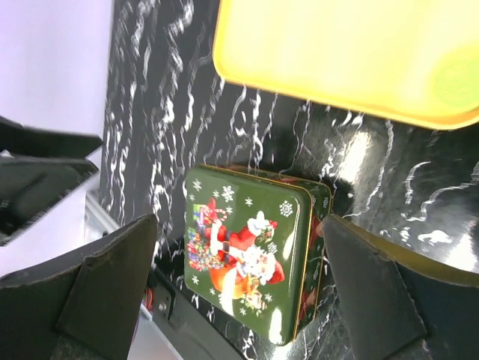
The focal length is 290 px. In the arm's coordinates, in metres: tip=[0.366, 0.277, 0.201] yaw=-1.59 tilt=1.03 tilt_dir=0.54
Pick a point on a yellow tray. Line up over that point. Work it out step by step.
Yellow tray: pixel (398, 60)
Where the gripper would land: (365, 193)
Offset right in the picture ≈ 0.031 m
Offset up in the picture ≈ 0.118 m
Picture right, in the arm's axes = (cos(yaw), sin(yaw)) = (cos(-1.59), sin(-1.59)) = (-0.019, -1.000)
Picture up, in the arm's axes = (-sin(yaw), cos(yaw)) = (1.000, -0.019)
Move = offset right × picture right + offset up × picture up = 0.031 × (-0.019, -1.000) + 0.118 × (1.000, -0.019) = (0.117, -0.033) m
Goal = tip + move = (0.366, 0.277) + (0.117, -0.033) = (0.483, 0.244) m
Distance to move = √(0.117² + (-0.033)²) = 0.122 m
Lined up to begin with (within 0.02 m)? 0.122 ≥ 0.02, so no
